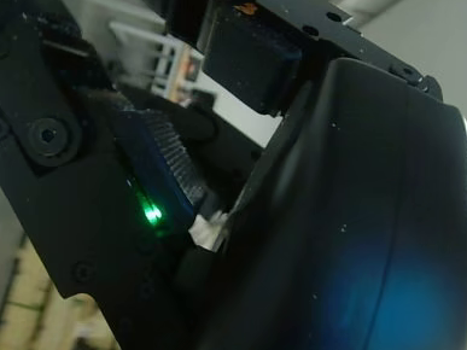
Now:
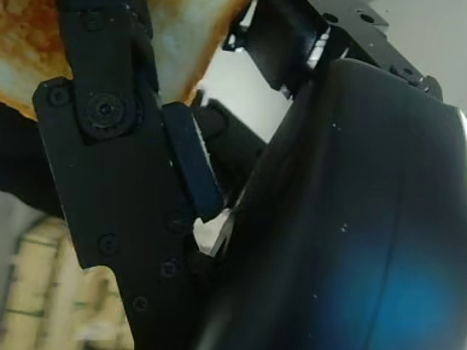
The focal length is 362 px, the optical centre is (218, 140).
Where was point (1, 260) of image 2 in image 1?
[7, 253]
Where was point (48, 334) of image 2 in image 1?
[45, 328]
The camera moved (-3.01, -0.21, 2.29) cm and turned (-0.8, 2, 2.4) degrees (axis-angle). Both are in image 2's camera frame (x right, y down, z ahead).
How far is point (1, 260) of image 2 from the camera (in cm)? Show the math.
Match in image 1: (7, 253)
Lens distortion: small
With the camera's turn undone = (7, 253) rotated by (0.8, -2, -2.4) degrees = (-4, 259)
Parallax in x = -4 - 1 = -5 px, too small to triangulate
Depth ≈ 197.8 cm
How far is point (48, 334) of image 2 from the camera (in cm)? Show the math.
Match in image 1: (45, 328)
Lens distortion: small
With the camera's turn undone = (45, 328) rotated by (0.8, -2, -2.4) degrees = (39, 332)
Parallax in x = 39 - 48 = -9 px, too small to triangulate
Depth ≈ 200.6 cm
